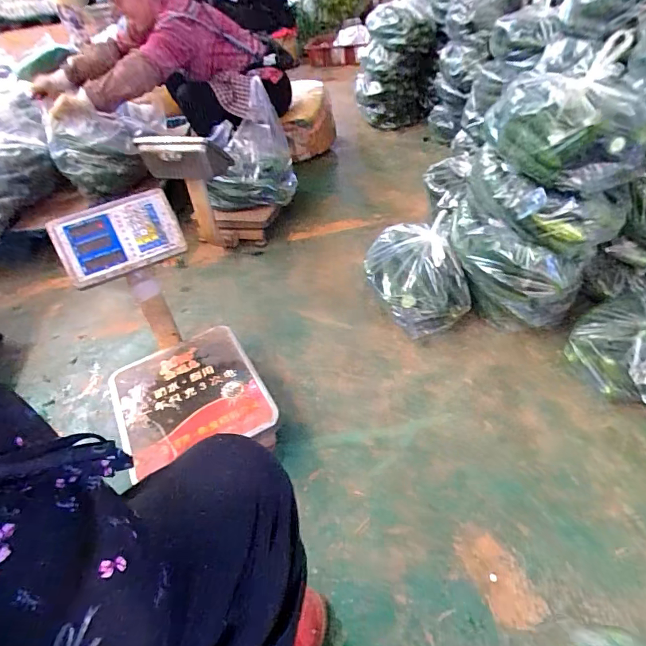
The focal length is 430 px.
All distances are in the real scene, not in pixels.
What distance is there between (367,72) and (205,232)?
1.09 m

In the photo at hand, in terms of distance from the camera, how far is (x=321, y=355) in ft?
3.49

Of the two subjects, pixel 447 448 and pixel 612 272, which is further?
pixel 612 272

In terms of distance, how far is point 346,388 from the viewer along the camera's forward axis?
3.279 ft

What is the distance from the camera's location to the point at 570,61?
1.12 m

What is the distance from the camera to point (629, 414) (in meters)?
0.88

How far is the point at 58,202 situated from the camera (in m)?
1.36

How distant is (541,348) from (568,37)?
820mm

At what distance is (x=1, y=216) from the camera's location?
4.281ft

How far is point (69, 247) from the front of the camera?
2.735ft

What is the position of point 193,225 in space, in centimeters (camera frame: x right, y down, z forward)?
(-41.3, -31.1, 135.8)

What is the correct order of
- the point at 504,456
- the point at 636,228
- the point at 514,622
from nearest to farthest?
the point at 514,622 < the point at 504,456 < the point at 636,228

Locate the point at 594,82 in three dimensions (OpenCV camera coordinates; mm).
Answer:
(508, -450, 799)

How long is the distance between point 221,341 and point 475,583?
687 mm

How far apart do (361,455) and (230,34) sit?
128.7 cm

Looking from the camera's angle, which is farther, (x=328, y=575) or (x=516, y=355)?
(x=516, y=355)

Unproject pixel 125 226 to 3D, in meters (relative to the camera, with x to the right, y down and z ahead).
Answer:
(-0.405, -0.199, 0.878)

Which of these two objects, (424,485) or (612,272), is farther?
(612,272)

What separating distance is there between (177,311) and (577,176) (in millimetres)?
1022

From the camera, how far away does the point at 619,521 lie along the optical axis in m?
0.74

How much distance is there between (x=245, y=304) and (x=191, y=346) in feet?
0.92

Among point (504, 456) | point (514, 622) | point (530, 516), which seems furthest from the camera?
point (504, 456)

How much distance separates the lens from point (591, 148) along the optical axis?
775 millimetres
